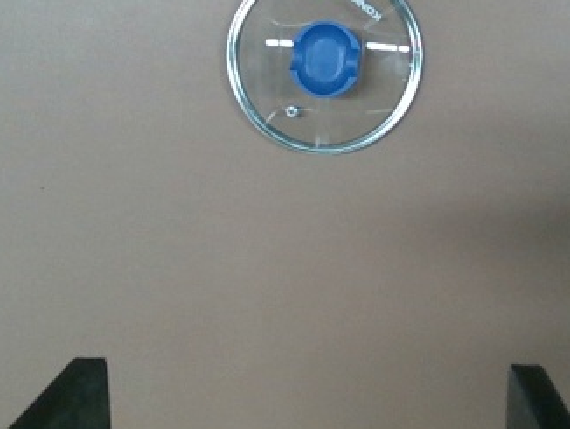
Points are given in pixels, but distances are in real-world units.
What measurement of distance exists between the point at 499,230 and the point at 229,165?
25.8 cm

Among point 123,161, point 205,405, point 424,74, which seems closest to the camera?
point 424,74

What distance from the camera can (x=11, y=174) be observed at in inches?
25.34

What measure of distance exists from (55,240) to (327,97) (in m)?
0.29

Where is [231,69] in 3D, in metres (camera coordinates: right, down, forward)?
(-0.047, -0.130, 0.602)

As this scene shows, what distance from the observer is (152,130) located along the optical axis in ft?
2.05

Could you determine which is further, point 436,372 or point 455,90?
point 436,372

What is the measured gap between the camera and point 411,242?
635mm

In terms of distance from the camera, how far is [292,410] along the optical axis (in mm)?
688

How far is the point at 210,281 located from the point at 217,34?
0.753 feet

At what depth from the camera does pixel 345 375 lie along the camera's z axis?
0.68 m

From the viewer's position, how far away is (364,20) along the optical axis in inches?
23.01

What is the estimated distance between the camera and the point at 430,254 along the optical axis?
0.64m

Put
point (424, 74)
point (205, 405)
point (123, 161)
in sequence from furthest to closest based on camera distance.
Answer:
1. point (205, 405)
2. point (123, 161)
3. point (424, 74)

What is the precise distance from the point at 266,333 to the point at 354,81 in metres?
0.26

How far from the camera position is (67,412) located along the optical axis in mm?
138

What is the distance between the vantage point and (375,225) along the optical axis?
2.077 ft

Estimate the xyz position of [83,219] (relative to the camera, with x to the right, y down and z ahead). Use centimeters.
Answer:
(-18.5, 0.3, 65.0)

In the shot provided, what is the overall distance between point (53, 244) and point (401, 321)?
33.5cm

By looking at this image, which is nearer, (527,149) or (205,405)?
(527,149)

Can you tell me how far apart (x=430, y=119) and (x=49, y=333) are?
0.41 m

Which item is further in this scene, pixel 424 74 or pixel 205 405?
pixel 205 405

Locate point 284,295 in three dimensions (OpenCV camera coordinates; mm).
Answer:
(1, 75, 657)
